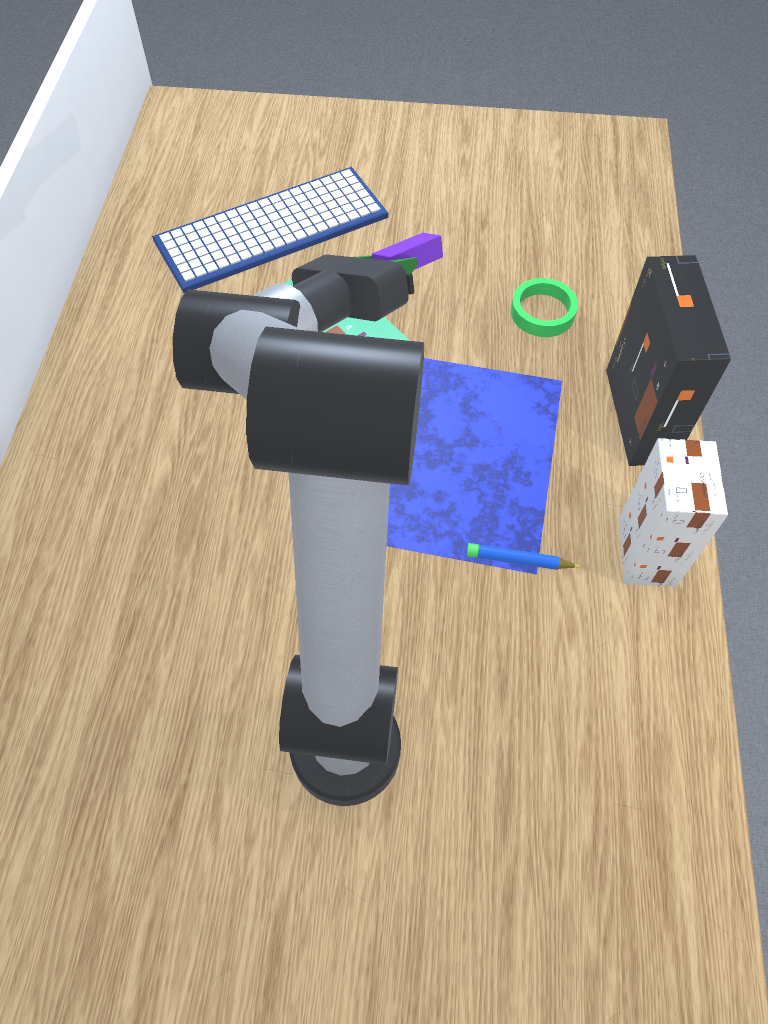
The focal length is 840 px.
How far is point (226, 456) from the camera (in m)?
1.14
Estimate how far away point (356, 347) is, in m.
0.51
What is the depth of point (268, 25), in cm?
293.0
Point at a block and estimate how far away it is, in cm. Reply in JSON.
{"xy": [413, 249], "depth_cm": 93.6}
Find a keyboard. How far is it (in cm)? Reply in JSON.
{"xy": [268, 228], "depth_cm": 133.9}
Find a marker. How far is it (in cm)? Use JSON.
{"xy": [518, 557], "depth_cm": 104.5}
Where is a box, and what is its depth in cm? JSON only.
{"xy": [665, 355], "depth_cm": 98.3}
